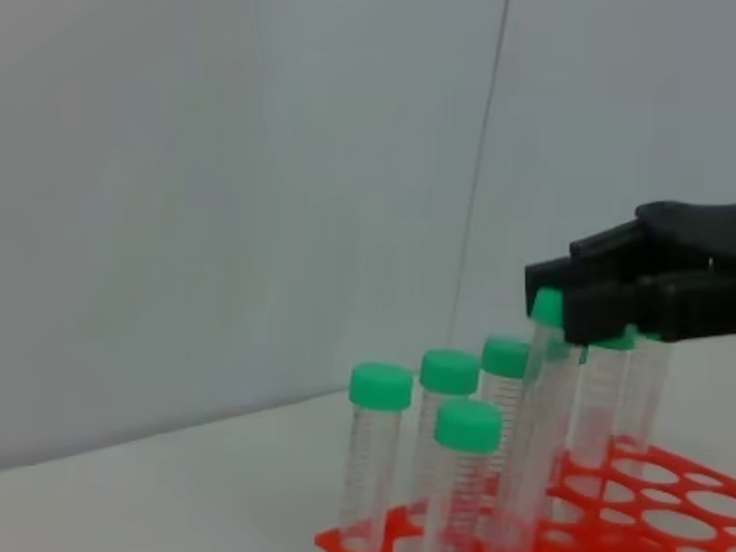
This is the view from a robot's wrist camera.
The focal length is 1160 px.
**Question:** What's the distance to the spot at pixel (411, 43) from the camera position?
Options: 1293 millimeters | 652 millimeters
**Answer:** 652 millimeters

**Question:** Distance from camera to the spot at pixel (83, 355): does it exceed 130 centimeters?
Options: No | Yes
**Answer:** No

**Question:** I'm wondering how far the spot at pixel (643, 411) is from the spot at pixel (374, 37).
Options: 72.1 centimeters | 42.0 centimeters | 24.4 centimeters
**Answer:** 24.4 centimeters

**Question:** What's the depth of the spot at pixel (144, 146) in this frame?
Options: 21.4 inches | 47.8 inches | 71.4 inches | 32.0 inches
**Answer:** 21.4 inches

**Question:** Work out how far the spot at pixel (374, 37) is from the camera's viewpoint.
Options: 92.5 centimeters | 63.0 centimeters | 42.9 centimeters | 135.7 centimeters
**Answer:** 63.0 centimeters

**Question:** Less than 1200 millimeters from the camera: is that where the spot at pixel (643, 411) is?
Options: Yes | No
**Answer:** Yes

